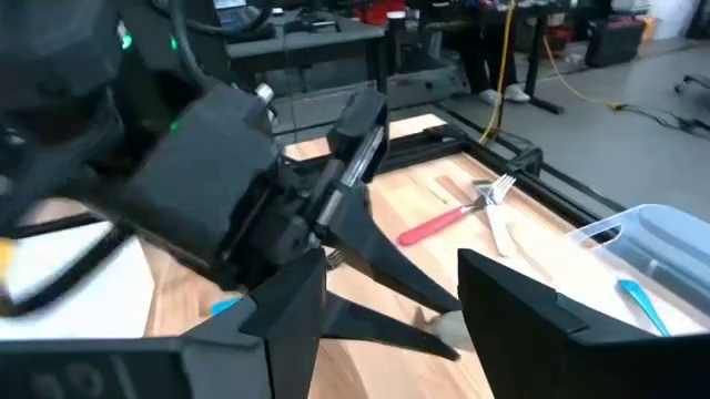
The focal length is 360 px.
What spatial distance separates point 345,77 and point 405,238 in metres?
3.336

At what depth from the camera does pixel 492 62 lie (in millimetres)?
2930

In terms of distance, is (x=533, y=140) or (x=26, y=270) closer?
(x=26, y=270)

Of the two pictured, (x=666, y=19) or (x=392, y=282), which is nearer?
(x=392, y=282)

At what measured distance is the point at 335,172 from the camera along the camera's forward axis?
0.560 feet

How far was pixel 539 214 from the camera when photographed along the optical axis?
0.477m

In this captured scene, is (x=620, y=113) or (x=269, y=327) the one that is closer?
(x=269, y=327)

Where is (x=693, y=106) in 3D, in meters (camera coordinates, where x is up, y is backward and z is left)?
(0.743, -2.860, -2.671)

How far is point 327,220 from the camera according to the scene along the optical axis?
0.511 feet

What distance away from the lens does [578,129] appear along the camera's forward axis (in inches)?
105.59

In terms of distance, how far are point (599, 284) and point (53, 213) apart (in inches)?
28.52

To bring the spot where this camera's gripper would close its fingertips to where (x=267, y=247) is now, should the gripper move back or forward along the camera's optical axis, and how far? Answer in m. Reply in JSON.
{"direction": "forward", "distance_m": 0.042}

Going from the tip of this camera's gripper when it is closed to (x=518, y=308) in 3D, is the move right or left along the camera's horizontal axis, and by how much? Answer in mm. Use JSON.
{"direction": "right", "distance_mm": 21}

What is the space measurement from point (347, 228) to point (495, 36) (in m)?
3.099

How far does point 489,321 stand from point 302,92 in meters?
3.684

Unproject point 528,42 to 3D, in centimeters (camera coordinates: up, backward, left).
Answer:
(138.1, -313.9, -147.1)

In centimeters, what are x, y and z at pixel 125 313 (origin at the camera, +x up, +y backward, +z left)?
(-10.8, -33.7, 22.3)

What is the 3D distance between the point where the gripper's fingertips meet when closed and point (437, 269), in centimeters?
31.3

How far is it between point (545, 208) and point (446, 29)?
2.036 meters

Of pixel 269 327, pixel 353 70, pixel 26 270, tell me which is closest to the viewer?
pixel 269 327

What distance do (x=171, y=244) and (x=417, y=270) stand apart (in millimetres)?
100

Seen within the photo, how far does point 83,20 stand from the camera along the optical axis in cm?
12.0

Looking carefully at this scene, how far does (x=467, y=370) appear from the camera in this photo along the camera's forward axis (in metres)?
0.306

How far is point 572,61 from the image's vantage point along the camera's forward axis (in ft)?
12.878

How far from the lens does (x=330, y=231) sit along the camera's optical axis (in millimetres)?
153

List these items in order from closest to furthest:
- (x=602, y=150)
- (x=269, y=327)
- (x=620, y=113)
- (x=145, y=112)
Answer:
(x=269, y=327) → (x=145, y=112) → (x=602, y=150) → (x=620, y=113)

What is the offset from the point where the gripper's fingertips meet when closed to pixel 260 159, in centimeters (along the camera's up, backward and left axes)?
(3.2, -0.9, 4.4)
